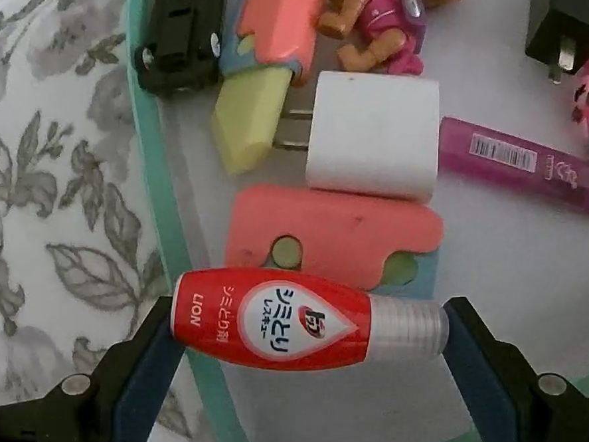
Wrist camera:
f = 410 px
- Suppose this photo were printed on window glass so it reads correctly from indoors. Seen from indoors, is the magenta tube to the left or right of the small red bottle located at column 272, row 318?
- Right
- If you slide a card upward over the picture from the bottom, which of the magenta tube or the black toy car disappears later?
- The black toy car
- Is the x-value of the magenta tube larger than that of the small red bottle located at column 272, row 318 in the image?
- Yes
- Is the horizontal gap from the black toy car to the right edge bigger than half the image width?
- Yes
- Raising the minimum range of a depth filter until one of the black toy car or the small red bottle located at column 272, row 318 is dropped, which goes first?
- The small red bottle
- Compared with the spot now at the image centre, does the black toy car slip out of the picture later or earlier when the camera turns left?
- Later
